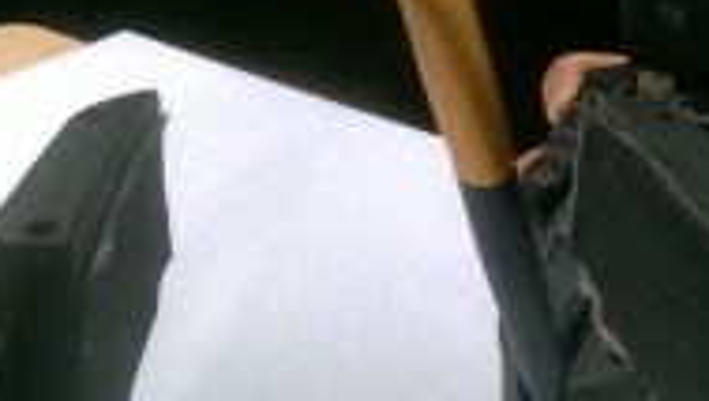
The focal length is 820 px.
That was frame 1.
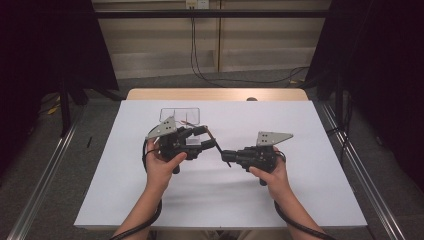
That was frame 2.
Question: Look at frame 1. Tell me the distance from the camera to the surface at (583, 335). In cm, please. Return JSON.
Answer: {"estimate_cm": 15}

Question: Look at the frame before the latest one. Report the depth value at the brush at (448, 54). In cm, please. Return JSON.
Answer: {"estimate_cm": 9}

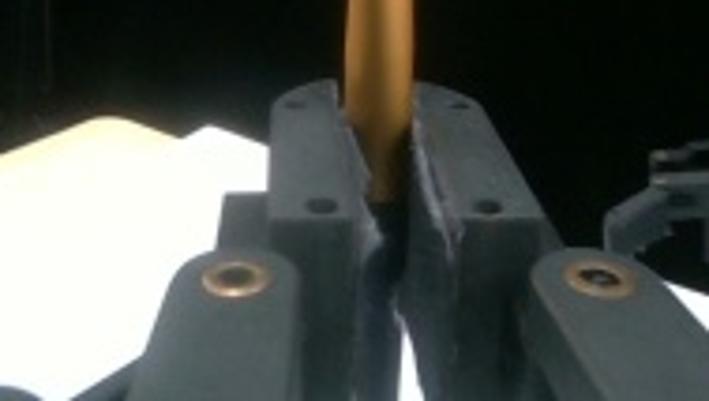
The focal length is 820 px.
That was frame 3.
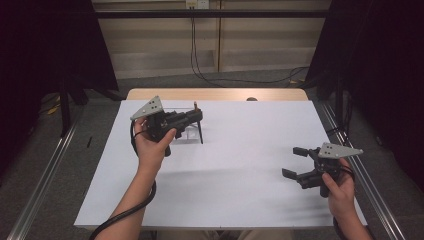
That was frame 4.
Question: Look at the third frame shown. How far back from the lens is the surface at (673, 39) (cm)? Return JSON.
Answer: {"estimate_cm": 114}

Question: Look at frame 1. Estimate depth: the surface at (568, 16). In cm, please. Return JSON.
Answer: {"estimate_cm": 116}

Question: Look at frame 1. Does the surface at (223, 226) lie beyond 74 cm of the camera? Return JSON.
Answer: {"estimate": false}

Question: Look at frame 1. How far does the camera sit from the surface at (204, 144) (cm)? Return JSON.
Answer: {"estimate_cm": 48}

